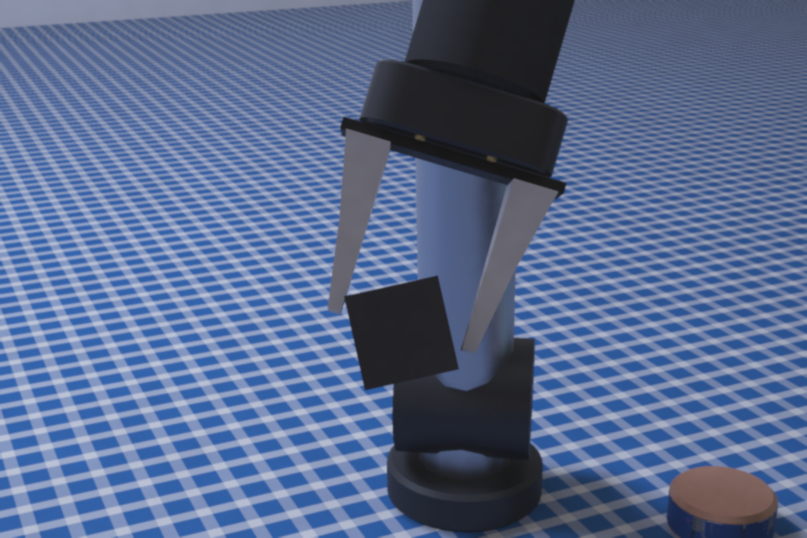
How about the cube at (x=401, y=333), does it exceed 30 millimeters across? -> Yep
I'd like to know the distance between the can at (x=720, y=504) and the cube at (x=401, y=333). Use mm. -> ~498 millimeters
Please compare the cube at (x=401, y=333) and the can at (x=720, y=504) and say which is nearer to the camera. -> The cube
